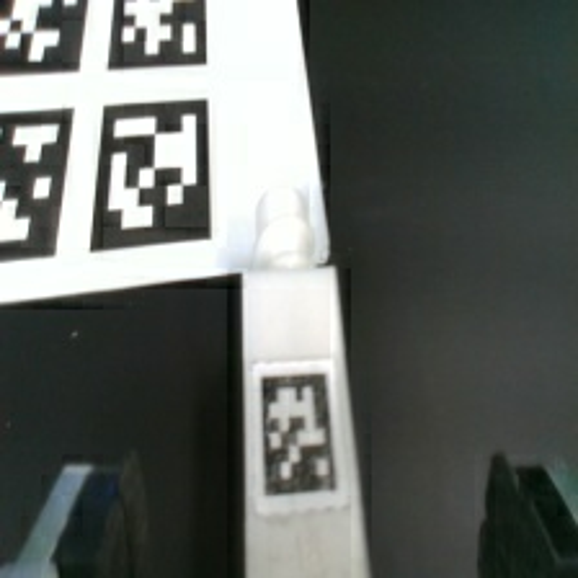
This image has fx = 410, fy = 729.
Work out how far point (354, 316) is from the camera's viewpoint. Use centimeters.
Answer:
16.3cm
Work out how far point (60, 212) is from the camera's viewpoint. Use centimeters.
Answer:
17.0cm
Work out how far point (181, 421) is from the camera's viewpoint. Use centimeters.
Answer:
14.4cm
